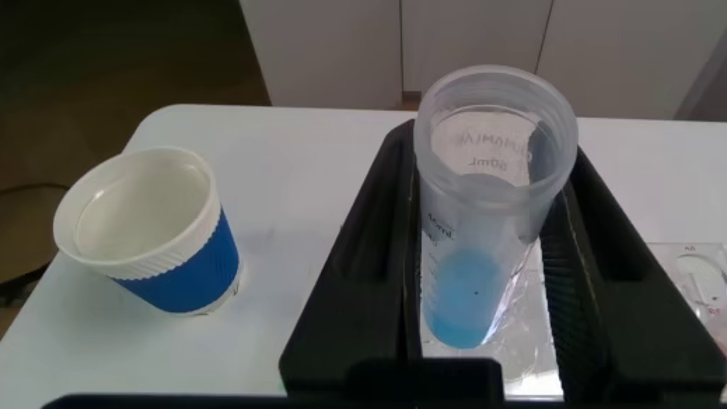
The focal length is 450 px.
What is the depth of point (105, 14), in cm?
186.0
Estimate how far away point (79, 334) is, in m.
0.284
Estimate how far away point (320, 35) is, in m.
1.107
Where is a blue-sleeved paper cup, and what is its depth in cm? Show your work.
Position in the image: (142, 229)
Edges: (125, 287), (199, 157)
Apparent span = √((199 − 125)² + (287 − 157)²) = 150 px
Real span ≈ 7.8 cm
Distance from the camera = focal length × real span / apparent span = 450 × 7.8 / 150 = 23.4 cm
